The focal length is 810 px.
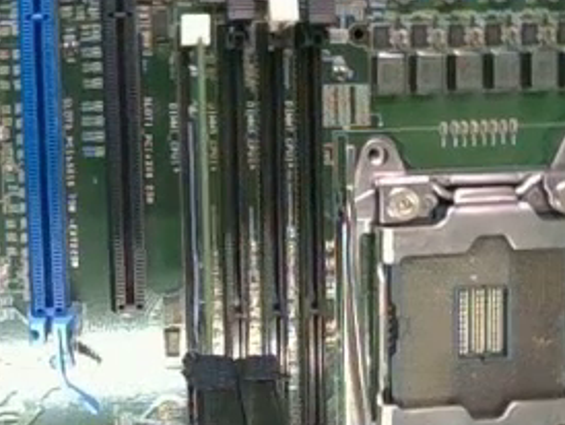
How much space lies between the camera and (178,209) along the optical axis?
8.52 inches

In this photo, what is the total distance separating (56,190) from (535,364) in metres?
0.140

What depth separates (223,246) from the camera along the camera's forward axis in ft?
0.717

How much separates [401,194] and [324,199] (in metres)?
0.020

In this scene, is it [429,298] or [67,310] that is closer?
[67,310]

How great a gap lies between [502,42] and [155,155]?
9.8 centimetres

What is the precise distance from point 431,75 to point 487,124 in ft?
0.078

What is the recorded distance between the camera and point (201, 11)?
0.208 meters

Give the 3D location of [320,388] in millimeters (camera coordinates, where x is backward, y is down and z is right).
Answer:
(-230, 48, 10)

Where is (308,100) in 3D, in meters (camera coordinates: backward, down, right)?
(-0.215, -0.030, 0.007)

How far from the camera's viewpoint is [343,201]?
223 mm

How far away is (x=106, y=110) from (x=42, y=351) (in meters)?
0.068

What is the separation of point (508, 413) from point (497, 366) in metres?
0.013

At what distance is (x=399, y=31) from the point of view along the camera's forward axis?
21.8 cm

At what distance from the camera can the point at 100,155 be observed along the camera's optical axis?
0.209 meters

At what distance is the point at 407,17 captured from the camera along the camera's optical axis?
21.8 centimetres

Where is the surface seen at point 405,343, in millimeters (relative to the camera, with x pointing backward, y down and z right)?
(-231, 35, 33)

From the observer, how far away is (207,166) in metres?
0.214

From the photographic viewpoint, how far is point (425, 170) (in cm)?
22.5

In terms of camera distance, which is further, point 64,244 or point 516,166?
point 516,166
